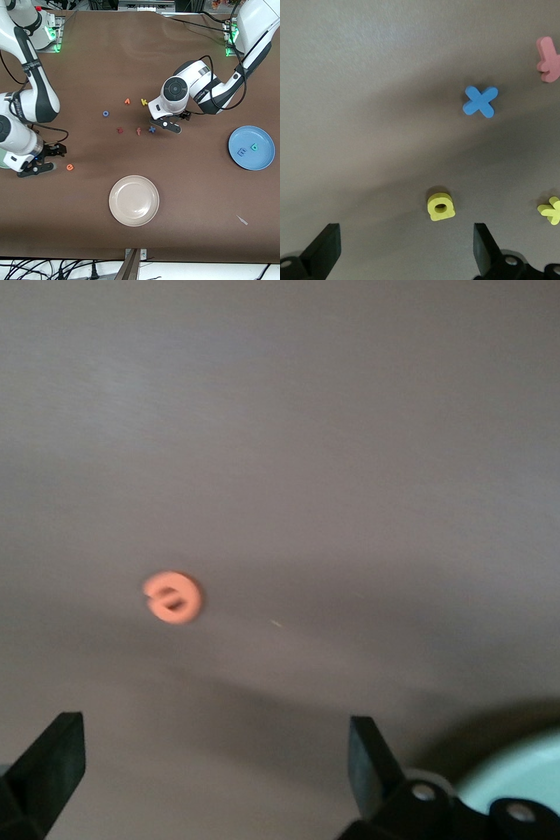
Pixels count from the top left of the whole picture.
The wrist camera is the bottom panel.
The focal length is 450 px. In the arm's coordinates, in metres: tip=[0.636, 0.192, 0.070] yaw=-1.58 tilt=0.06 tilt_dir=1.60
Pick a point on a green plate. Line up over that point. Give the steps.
Green plate: pixel (556, 784)
Spot straight below the gripper: (237, 659)
Error right in the image ≈ 0.162 m
Error up in the image ≈ -0.063 m
Image right, in the arm's axes = (cos(yaw), sin(yaw)) = (cos(-1.58), sin(-1.58)) = (-0.009, -1.000)
Image up, in the arm's axes = (-sin(yaw), cos(yaw)) = (1.000, -0.009)
Move = error right × image right + error up × image up = 0.162 × (-0.009, -1.000) + (-0.063) × (1.000, -0.009) = (-0.064, -0.161) m
New position = tip + move = (0.636, 0.192) + (-0.064, -0.161) = (0.572, 0.031) m
Length of the move = √((-0.064)² + (-0.161)²) = 0.173 m
Lined up to begin with (within 0.02 m)? 0.173 ≥ 0.02, so no
